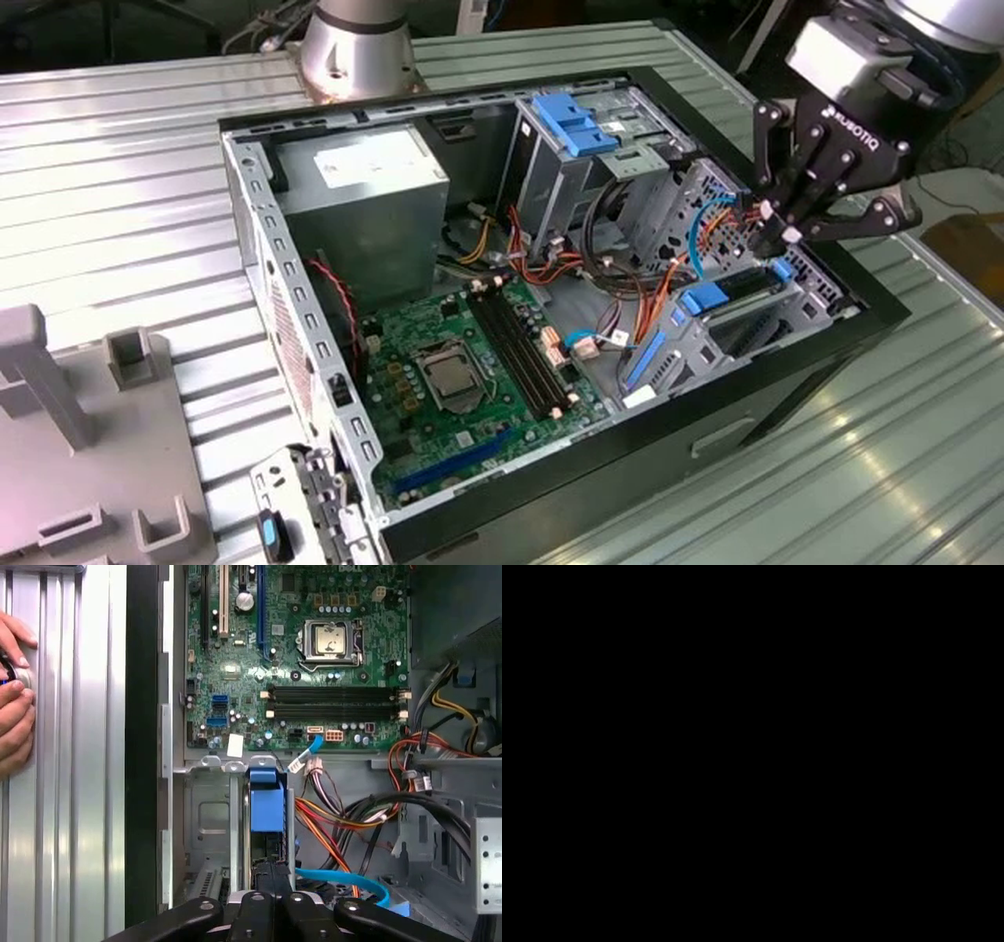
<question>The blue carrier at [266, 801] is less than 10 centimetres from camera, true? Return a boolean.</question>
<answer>False</answer>
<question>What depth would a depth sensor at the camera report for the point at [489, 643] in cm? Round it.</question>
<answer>28 centimetres.</answer>
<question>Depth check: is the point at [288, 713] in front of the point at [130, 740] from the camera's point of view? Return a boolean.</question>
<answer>False</answer>
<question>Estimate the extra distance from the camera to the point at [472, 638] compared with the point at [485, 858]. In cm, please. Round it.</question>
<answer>7 centimetres.</answer>
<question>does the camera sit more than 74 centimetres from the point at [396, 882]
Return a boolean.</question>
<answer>False</answer>
